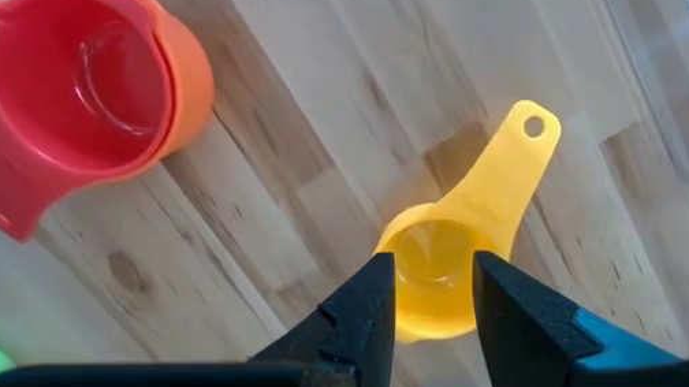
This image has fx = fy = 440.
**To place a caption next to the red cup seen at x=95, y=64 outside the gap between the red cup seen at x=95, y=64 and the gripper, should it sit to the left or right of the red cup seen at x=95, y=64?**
left

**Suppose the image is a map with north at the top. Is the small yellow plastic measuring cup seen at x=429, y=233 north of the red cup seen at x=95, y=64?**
no

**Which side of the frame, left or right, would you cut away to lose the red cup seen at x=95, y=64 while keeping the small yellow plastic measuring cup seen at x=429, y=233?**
left

